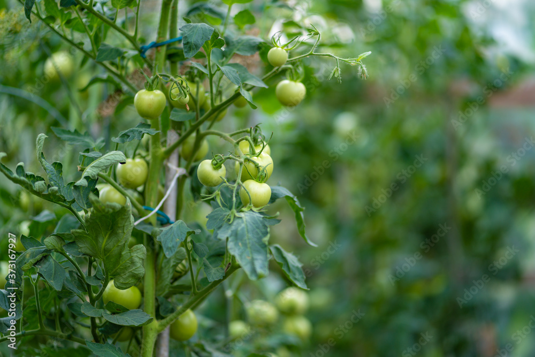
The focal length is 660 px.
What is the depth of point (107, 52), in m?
0.861
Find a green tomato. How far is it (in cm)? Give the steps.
Location: (122, 296)
Opposite edges: (104, 291), (140, 300)
Apparent size = sqrt((140 - 104)^2 + (300 - 291)^2) = 37 px
Actual size: about 4.8 cm
Distance = focal length * actual size / apparent size = 660 * 4.8 / 37 = 85.6 cm
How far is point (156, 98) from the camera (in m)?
0.798
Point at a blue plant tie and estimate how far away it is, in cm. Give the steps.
Location: (157, 45)
Opposite edges: (139, 53), (181, 37)
Apparent size = sqrt((181 - 139)^2 + (53 - 37)^2) = 45 px
Actual size: about 5.8 cm
Distance = focal length * actual size / apparent size = 660 * 5.8 / 45 = 85.1 cm
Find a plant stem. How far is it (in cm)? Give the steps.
Location: (195, 299)
Opposite edges: (159, 328), (238, 266)
Apparent size = sqrt((238 - 159)^2 + (328 - 266)^2) = 100 px
Actual size: about 12.3 cm
Distance = focal length * actual size / apparent size = 660 * 12.3 / 100 = 81.2 cm
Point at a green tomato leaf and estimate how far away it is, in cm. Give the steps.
Location: (113, 242)
Opposite edges: (91, 198), (133, 285)
Apparent size = sqrt((133 - 91)^2 + (285 - 198)^2) = 97 px
Actual size: about 10.9 cm
Distance = focal length * actual size / apparent size = 660 * 10.9 / 97 = 74.2 cm
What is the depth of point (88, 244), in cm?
75.0
